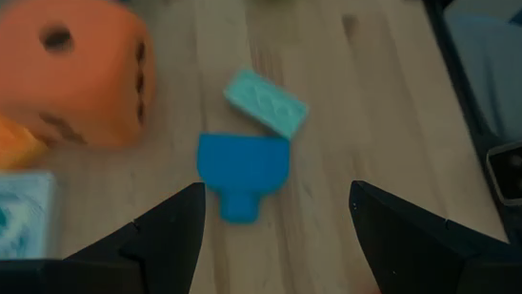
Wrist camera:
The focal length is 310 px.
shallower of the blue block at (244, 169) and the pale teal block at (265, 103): blue block
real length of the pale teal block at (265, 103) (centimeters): 6.7
